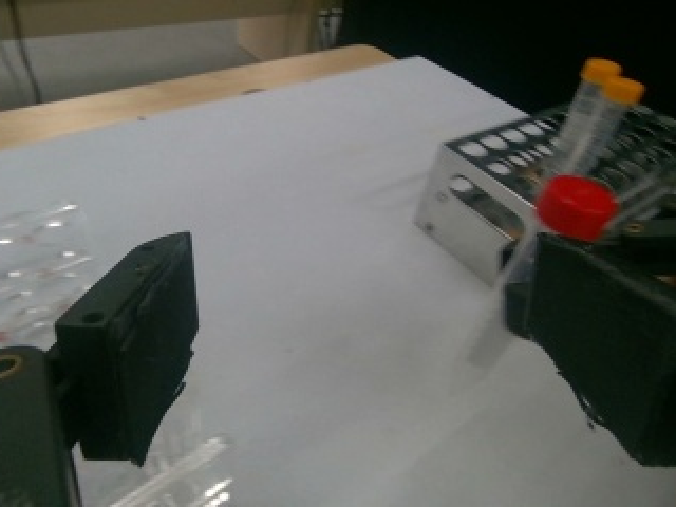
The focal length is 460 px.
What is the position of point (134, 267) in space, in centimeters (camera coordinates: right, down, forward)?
(-3.7, 0.2, 8.1)

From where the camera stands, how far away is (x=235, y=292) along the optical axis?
294 millimetres

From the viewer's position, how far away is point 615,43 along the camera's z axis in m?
0.855

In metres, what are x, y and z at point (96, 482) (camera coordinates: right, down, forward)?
(-0.079, 0.075, 0.145)

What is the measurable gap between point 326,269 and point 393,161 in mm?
161

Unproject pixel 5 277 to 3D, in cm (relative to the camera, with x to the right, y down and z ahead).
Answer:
(-14.5, 1.1, 19.1)

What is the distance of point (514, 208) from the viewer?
0.972 ft

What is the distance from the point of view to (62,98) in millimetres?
1641

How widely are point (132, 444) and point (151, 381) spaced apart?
1.0 cm

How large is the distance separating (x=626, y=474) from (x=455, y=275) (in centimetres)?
15.1

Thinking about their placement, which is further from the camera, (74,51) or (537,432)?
(74,51)

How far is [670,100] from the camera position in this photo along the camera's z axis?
809 mm

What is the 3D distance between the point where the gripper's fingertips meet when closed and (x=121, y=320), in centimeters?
5.9

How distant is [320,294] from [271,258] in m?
0.045

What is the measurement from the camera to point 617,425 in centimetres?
7.6

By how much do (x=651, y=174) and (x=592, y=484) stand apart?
222mm

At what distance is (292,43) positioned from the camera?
174.6cm

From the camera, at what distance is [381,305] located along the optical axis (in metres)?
0.307

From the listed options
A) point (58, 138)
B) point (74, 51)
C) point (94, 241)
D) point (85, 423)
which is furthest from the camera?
point (74, 51)

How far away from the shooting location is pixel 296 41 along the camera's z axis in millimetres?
1746

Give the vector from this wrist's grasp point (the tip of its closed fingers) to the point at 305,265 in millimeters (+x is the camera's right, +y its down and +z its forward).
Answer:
(-27, 6, 211)

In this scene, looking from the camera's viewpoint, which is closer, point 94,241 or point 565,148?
point 94,241

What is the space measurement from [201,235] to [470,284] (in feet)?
0.643

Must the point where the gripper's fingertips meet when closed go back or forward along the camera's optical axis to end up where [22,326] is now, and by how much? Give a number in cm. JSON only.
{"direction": "forward", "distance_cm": 6.6}

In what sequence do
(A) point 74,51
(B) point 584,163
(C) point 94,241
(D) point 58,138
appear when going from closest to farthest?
1. (C) point 94,241
2. (B) point 584,163
3. (D) point 58,138
4. (A) point 74,51

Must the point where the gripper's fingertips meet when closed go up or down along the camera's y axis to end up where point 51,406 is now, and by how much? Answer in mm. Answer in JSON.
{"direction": "down", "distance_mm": 17}

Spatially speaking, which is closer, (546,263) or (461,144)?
(546,263)
